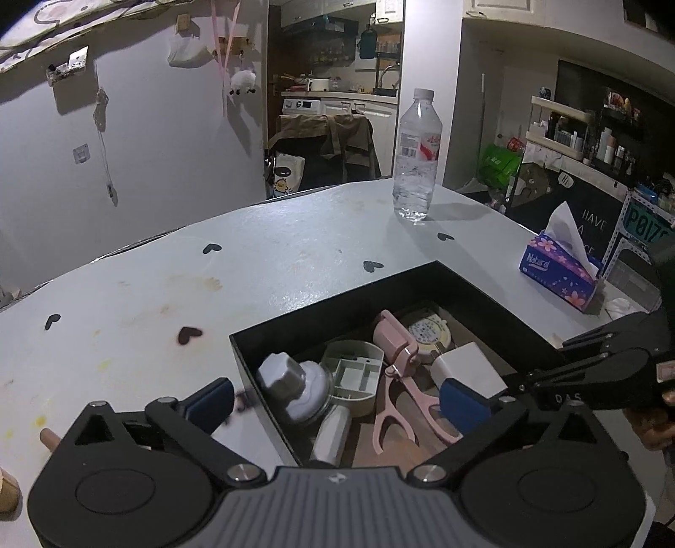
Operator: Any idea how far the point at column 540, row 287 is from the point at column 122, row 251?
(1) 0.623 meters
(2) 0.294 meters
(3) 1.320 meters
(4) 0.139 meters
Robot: 1
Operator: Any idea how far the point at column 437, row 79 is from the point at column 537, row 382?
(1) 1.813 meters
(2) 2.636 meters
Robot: 1
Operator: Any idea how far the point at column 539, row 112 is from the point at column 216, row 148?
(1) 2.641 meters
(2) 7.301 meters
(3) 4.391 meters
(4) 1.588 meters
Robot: 4
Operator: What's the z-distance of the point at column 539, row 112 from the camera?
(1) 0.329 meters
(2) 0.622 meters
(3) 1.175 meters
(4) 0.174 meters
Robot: 3
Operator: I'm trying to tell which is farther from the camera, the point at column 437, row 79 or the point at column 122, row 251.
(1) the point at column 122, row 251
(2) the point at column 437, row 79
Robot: 2
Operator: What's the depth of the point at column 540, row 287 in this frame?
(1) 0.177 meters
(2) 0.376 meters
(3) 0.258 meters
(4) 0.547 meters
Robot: 2
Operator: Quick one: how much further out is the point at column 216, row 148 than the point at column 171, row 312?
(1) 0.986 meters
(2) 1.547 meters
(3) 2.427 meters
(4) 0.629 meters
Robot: 4
